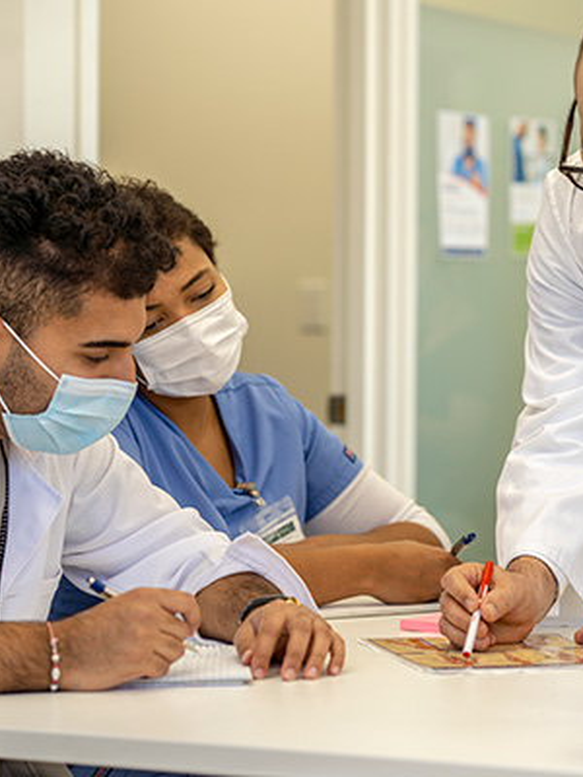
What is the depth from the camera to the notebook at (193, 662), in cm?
162.0
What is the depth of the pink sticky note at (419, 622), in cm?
200.0
